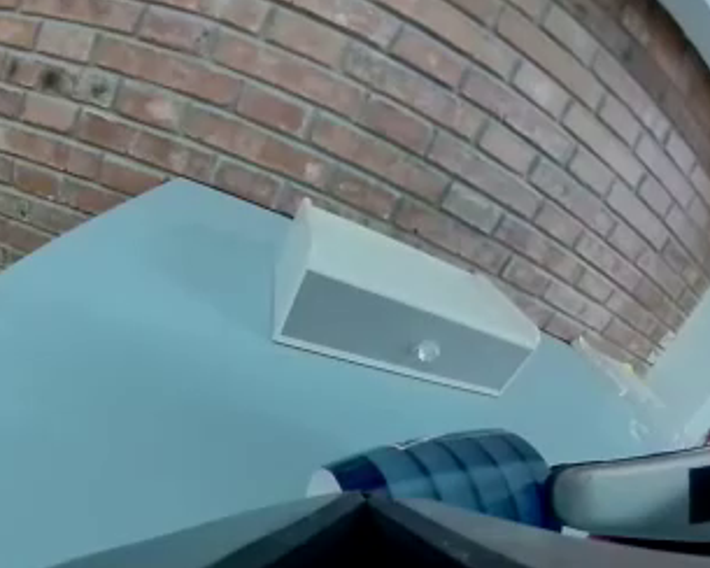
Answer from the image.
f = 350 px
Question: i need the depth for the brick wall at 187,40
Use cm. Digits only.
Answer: 44.1

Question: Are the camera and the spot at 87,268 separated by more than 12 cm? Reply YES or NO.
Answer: YES

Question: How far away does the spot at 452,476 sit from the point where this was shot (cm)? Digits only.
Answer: 12.0

